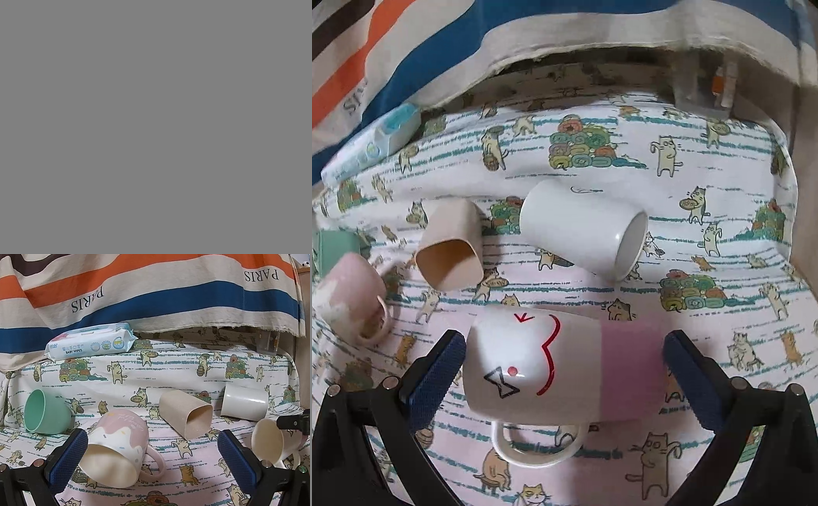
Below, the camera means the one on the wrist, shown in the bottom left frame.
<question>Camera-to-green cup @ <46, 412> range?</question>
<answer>About 229 mm</answer>
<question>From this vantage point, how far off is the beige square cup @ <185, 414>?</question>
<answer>About 252 mm</answer>
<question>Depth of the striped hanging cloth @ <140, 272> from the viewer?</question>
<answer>About 315 mm</answer>
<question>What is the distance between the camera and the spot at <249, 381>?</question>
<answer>About 377 mm</answer>
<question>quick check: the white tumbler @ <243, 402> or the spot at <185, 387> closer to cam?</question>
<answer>The white tumbler @ <243, 402></answer>
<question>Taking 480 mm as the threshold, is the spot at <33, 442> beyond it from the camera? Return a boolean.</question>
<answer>False</answer>
